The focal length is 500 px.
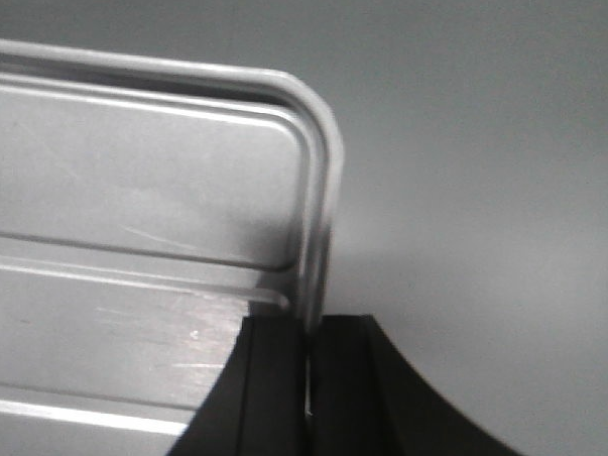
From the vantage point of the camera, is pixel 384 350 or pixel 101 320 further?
pixel 101 320

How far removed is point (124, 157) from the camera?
0.128 meters

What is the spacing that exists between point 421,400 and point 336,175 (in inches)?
2.31

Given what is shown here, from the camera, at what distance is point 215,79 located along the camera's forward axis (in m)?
0.118

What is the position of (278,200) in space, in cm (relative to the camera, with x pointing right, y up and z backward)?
(-0.7, 0.7, -12.7)

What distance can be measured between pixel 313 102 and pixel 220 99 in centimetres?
2.3

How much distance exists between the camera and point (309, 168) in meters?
0.126

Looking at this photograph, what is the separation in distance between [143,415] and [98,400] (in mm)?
14

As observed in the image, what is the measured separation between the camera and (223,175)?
0.418 feet

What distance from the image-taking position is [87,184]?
13.0cm

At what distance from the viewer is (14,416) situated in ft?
0.489

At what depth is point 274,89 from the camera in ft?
0.383

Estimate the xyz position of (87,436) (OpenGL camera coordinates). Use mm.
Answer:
(-65, -62, -150)

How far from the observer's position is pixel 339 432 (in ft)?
0.266

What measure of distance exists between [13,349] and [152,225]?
0.185ft

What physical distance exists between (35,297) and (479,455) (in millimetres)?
121

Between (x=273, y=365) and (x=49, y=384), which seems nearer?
(x=273, y=365)

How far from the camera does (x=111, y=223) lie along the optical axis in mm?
132

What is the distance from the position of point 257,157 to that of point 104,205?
1.68 inches

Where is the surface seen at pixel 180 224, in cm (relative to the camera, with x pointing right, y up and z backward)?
(-3.3, 0.1, -13.1)

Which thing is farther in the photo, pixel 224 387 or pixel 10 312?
pixel 10 312
